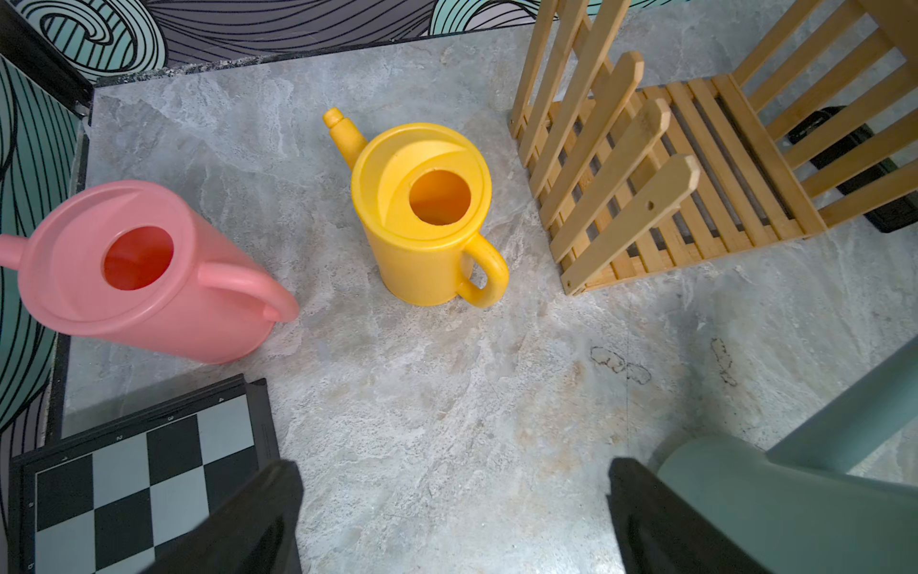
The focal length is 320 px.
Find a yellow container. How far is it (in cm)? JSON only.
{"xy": [422, 178], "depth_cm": 21.8}
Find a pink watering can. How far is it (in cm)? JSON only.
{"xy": [132, 276], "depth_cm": 20.5}
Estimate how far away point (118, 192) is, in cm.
19.9
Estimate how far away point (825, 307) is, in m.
0.330
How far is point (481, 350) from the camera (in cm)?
29.9
